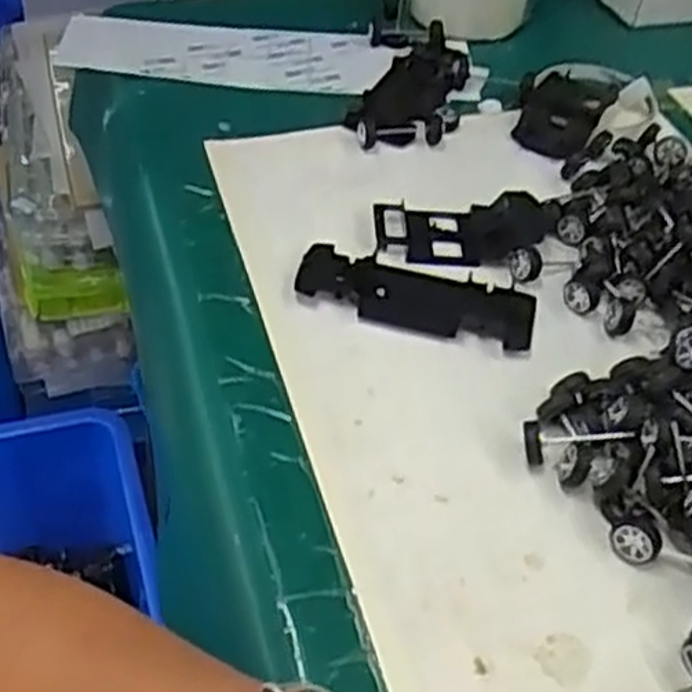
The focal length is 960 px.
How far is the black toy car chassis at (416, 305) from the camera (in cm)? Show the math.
Edges: (296, 271), (532, 329)
Actual size ≈ 13.0 cm
Size in pixels = √((532 − 296)² + (329 − 271)²) = 243 px
Distance = focal length × actual size ÷ size in pixels = 960 × 13.0 ÷ 243 = 51.4 cm
